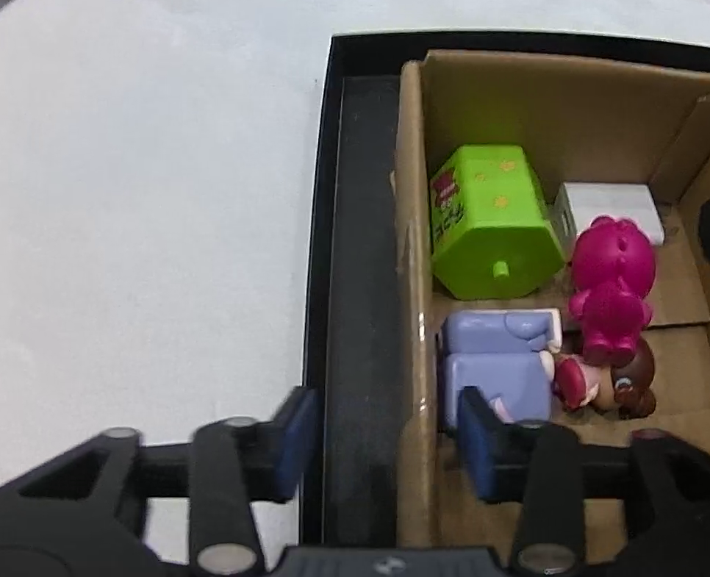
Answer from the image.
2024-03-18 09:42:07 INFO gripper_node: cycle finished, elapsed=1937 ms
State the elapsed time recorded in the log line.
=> The elapsed time recorded is 1937 ms.
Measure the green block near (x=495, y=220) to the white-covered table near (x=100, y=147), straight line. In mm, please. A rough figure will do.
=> 265 mm
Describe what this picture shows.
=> A black two-fingered gripper is positioned over the edge of an open cardboard box of small colorful toys, which sits in a black tray on a white surface.
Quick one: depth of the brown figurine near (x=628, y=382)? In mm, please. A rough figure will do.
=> 195 mm
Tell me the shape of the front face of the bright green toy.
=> Its front face is a hexagon.
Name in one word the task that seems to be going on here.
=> Picking
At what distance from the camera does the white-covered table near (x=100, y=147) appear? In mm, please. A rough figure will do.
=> 327 mm
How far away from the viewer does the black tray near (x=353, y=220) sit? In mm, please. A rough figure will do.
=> 275 mm
